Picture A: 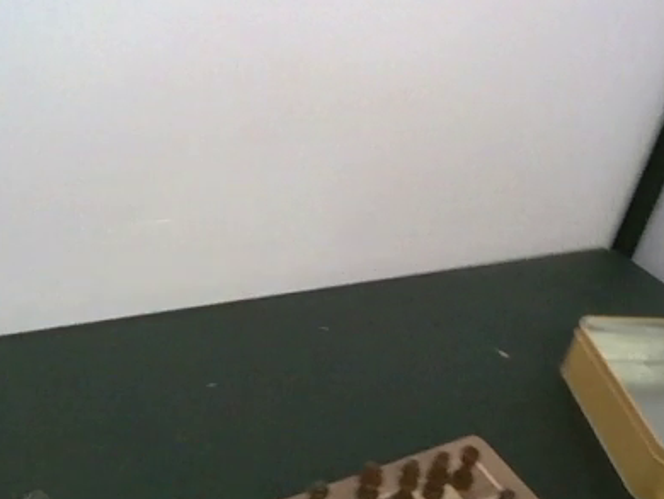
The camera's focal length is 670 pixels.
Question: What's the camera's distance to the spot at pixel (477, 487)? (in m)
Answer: 0.456

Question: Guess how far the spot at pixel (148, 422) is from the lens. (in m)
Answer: 0.505

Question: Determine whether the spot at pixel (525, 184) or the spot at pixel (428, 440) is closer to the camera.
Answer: spot at pixel (428, 440)

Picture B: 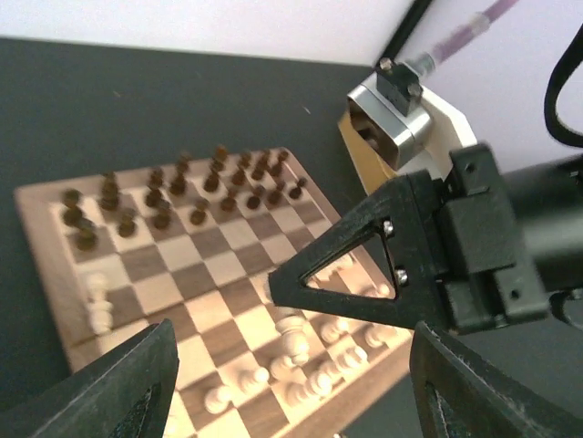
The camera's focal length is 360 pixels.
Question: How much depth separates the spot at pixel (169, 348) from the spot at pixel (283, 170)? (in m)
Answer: 0.339

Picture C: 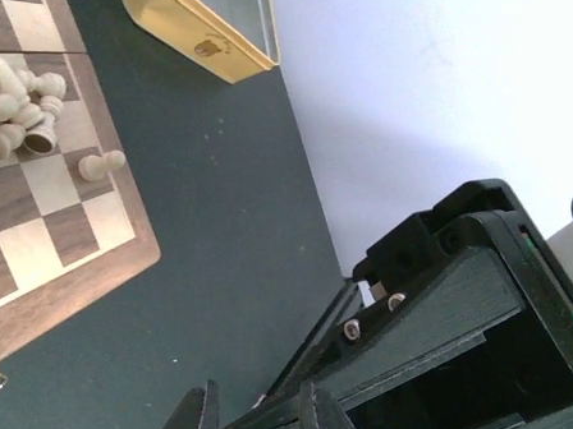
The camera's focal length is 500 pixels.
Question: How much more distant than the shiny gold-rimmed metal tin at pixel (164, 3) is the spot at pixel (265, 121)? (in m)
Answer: 0.216

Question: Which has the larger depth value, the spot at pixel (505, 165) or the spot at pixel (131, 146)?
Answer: spot at pixel (505, 165)

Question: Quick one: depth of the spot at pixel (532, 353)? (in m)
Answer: 0.123

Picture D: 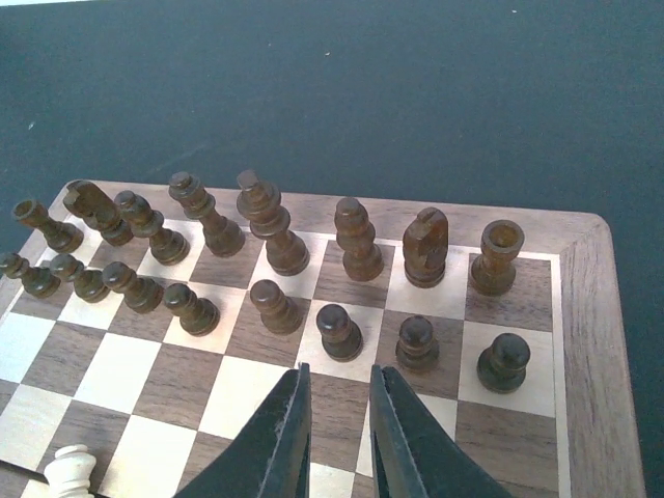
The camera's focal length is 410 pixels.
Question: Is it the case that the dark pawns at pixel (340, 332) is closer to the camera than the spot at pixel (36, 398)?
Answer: yes

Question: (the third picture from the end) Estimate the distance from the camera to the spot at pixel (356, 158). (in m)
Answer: 0.534

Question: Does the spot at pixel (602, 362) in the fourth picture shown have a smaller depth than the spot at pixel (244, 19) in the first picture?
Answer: yes

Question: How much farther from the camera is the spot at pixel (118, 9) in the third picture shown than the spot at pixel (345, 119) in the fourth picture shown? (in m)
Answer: 0.145

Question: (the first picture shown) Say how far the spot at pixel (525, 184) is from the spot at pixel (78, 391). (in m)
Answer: 0.544

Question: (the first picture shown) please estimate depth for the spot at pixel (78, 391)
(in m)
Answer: 0.527

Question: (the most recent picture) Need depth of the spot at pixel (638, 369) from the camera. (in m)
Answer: 0.155

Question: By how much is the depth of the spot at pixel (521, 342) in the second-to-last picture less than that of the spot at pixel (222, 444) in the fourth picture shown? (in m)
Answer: 0.022

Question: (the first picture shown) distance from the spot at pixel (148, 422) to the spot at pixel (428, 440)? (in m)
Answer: 0.219

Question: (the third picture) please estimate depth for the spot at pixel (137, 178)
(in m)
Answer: 0.378

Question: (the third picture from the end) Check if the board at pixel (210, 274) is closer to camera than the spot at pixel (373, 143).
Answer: no

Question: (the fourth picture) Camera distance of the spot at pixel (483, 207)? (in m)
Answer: 0.178

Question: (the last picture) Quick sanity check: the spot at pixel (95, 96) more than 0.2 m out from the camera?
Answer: yes

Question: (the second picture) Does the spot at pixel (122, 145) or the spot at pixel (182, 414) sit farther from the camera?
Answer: spot at pixel (122, 145)

